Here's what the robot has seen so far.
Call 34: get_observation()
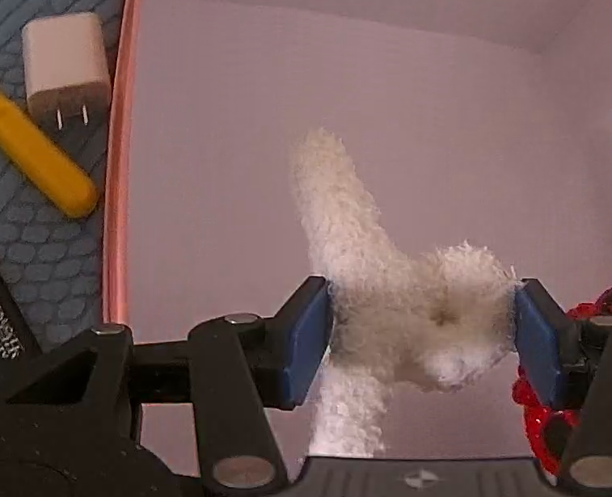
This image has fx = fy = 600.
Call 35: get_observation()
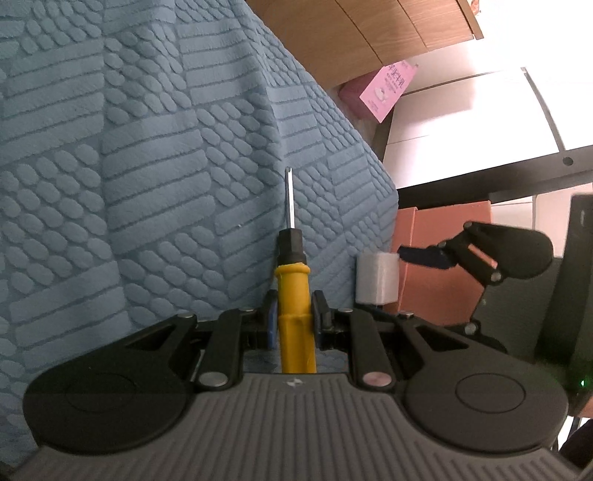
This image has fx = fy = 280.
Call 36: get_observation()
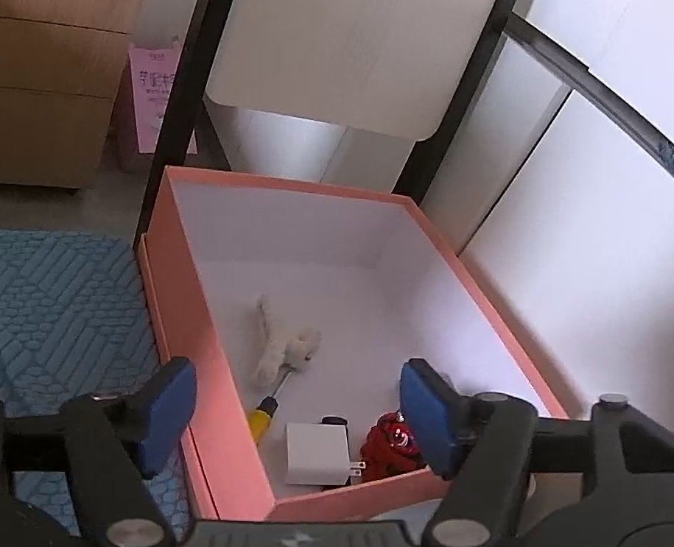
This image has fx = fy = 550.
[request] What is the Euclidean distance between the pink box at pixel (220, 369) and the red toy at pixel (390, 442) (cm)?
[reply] around 16.8 cm
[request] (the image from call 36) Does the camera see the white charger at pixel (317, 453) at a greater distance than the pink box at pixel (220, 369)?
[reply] yes
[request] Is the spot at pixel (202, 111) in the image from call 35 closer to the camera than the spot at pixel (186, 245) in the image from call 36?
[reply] yes
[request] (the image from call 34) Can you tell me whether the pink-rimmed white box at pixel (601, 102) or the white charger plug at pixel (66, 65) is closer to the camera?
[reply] the white charger plug
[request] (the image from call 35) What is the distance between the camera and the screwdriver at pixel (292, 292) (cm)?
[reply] around 13.2 cm
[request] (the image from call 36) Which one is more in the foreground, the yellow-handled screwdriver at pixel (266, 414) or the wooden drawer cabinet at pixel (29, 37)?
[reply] the yellow-handled screwdriver
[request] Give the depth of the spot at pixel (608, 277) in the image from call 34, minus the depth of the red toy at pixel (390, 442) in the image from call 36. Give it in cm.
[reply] -9.6 cm
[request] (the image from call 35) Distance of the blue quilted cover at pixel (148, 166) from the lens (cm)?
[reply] around 12.6 cm
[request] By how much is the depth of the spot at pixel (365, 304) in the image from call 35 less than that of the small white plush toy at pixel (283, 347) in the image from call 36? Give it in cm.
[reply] 27.7 cm
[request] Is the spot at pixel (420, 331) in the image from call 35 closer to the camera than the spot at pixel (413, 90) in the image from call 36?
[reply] yes
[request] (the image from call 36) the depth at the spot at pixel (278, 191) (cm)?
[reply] around 57.0 cm
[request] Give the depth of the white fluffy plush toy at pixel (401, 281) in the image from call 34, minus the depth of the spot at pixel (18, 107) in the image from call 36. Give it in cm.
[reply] -77.2 cm
